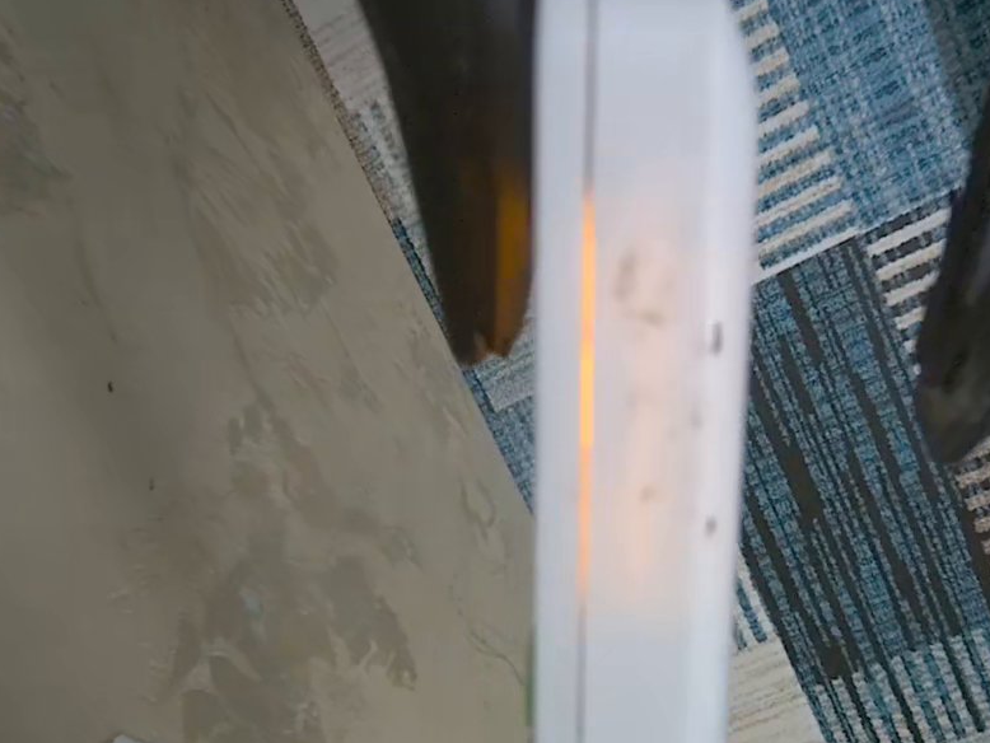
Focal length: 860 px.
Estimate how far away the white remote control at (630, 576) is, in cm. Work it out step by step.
Real span ~ 1.4 cm
Opposite edges: (535, 576), (734, 578)
Span in pixels = sqrt((734 - 535)**2 + (578 - 576)**2) = 199 px
Distance = focal length * real span / span in pixels = 860 * 1.4 / 199 = 6.1 cm
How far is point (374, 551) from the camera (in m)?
0.38
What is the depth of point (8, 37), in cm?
29.3
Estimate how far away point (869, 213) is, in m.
0.51
